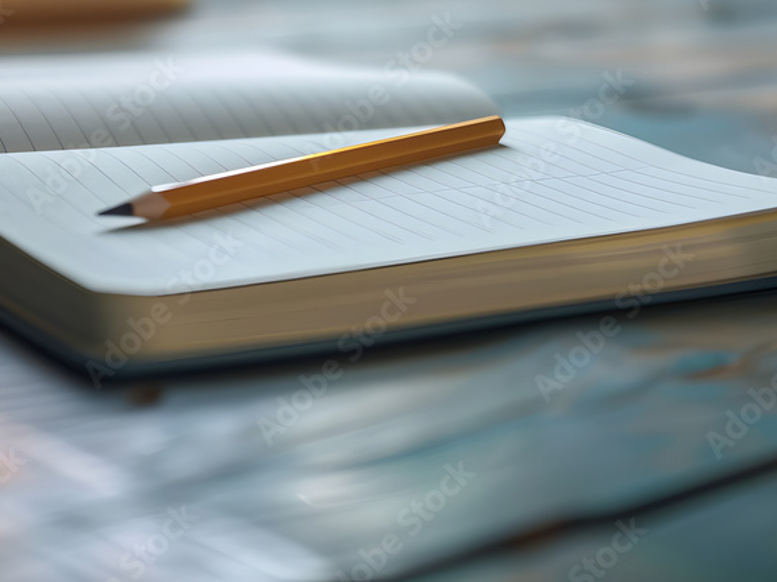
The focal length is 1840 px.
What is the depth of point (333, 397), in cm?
34.9
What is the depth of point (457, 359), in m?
0.36
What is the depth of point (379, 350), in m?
0.36
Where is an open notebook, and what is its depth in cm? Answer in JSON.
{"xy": [264, 257], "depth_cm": 36.8}
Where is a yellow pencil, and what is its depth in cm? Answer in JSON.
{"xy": [310, 169], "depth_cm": 40.6}
